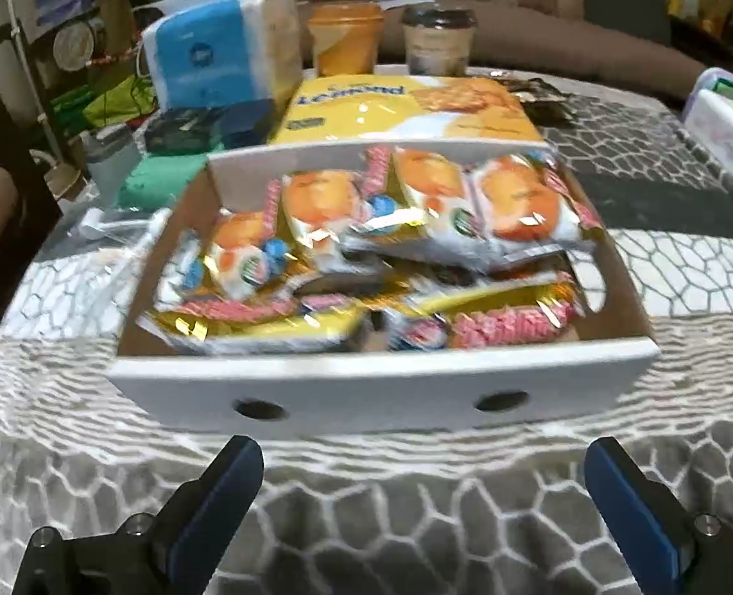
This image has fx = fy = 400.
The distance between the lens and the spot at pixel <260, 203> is 11.3 inches.
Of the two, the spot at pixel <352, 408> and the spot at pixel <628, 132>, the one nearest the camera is the spot at pixel <352, 408>.
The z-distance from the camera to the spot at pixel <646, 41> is 36.9 inches.
